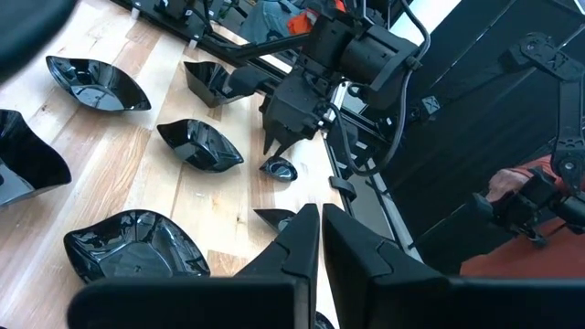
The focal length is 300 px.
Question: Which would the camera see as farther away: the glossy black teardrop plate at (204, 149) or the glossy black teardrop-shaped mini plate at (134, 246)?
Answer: The glossy black teardrop plate

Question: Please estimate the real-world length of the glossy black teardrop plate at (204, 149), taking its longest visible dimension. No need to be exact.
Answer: 3 in

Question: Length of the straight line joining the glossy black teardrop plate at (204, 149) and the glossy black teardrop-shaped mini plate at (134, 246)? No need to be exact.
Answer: 6 in

